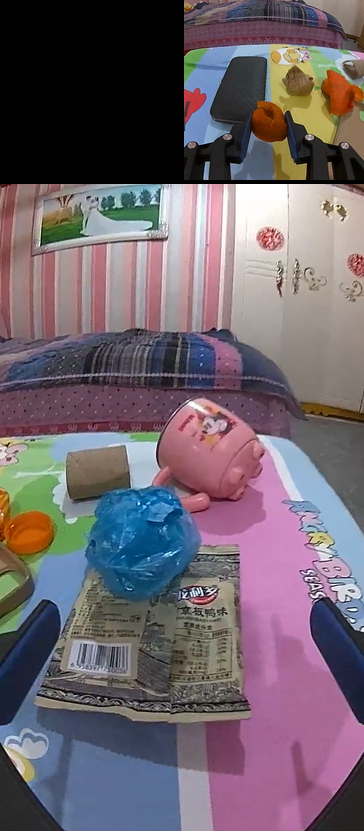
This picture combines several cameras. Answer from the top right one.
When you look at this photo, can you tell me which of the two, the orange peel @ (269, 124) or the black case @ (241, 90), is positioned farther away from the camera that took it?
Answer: black case
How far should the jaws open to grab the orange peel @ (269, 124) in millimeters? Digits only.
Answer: 29
